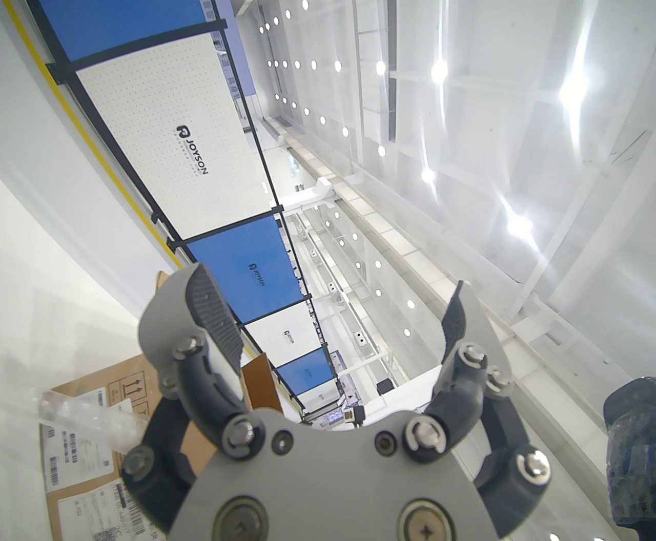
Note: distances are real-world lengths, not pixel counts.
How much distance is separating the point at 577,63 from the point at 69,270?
499.5cm

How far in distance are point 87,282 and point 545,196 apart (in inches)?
206.74

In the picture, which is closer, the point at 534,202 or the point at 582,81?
the point at 582,81

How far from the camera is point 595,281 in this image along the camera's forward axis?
11.325 ft

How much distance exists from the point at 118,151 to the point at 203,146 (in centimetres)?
64.0

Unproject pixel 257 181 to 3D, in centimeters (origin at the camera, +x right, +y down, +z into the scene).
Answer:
(-75.8, -89.0, 240.2)

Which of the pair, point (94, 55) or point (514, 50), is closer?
point (94, 55)

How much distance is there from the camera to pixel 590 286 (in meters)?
3.528

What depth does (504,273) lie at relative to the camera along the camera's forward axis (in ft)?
15.780

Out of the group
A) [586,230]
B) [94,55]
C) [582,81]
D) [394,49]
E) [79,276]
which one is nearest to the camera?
[79,276]

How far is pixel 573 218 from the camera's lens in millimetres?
3479

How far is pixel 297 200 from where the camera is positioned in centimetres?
751.1

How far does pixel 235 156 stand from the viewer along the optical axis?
2203mm

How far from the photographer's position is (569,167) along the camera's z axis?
3.308 meters

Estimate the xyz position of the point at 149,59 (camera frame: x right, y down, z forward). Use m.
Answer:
(-1.305, -1.494, 1.594)

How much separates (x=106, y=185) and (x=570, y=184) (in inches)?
216.09

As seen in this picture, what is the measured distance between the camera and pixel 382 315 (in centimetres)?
743.6
